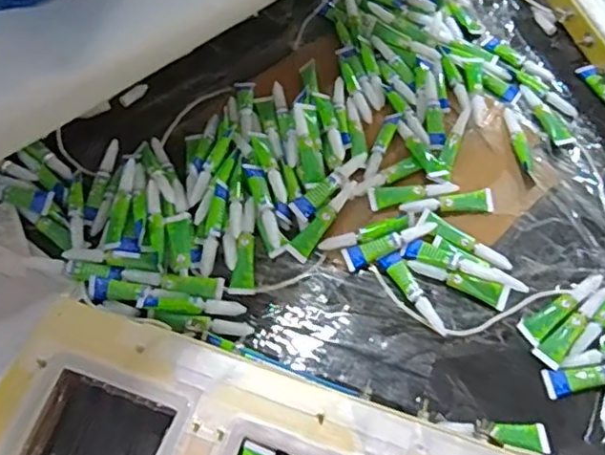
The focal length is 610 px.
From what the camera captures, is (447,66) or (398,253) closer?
(398,253)

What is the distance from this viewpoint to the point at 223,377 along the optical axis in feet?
1.411

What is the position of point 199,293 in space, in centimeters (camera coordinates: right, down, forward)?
(-8.2, 5.2, 49.4)

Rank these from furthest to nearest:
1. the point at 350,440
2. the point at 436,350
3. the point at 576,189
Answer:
the point at 576,189 → the point at 436,350 → the point at 350,440

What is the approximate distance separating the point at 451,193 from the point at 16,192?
381 mm

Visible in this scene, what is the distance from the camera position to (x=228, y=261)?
502 millimetres

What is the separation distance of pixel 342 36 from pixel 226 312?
1.022 ft

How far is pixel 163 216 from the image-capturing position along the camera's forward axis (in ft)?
1.675

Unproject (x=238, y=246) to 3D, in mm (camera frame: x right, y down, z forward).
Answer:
(-53, 14, 507)

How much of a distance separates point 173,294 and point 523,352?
0.910 feet

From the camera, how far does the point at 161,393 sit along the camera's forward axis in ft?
1.399

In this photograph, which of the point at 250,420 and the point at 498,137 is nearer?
the point at 250,420

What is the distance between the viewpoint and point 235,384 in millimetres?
427

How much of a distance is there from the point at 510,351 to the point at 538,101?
0.254m

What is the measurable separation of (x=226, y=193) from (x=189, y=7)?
0.156 meters

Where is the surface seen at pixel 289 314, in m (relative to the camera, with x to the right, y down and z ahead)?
(-0.010, 0.068, 0.492)

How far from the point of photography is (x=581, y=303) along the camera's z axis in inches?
19.11

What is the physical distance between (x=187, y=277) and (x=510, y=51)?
0.406m

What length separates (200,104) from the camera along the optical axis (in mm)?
591

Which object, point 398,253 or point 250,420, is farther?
point 398,253

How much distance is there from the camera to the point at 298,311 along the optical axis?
1.617 feet

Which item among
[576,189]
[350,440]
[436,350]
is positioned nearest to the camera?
[350,440]

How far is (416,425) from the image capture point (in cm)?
42.1
